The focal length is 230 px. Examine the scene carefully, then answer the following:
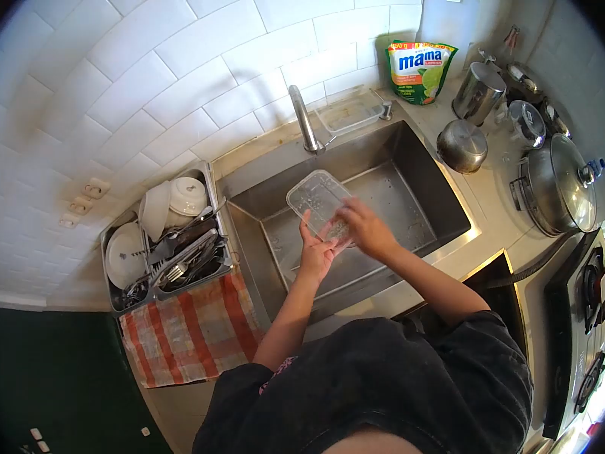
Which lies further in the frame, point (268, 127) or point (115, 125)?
point (268, 127)

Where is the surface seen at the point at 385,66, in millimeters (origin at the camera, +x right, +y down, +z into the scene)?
(239, -460, 520)

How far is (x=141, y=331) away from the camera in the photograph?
56.4cm

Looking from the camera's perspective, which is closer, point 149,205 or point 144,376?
point 149,205

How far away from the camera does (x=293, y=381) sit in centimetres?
23.0

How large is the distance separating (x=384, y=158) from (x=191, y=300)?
2.530 ft

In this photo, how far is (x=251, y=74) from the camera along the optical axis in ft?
1.392

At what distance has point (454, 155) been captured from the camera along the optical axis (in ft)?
1.582

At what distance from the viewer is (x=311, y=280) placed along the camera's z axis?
445mm

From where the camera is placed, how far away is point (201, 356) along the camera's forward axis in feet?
1.696

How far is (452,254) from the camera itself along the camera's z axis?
48.6 centimetres

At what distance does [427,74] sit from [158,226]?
815 mm

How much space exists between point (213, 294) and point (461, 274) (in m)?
0.636

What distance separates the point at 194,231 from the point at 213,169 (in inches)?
8.63

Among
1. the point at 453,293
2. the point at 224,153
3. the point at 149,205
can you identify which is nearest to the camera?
the point at 453,293

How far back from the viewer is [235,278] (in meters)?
0.549

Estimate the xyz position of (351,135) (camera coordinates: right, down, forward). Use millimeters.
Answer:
(131, -242, 574)

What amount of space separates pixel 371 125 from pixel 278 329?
55.5 cm

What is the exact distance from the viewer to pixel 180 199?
1.719ft

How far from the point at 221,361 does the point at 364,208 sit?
1.686 feet

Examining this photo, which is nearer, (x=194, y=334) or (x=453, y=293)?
(x=453, y=293)

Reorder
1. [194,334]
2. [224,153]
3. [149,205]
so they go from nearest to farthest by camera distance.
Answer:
[149,205], [194,334], [224,153]

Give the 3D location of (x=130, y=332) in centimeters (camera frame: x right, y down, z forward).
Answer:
(-58.5, 35.7, 57.0)
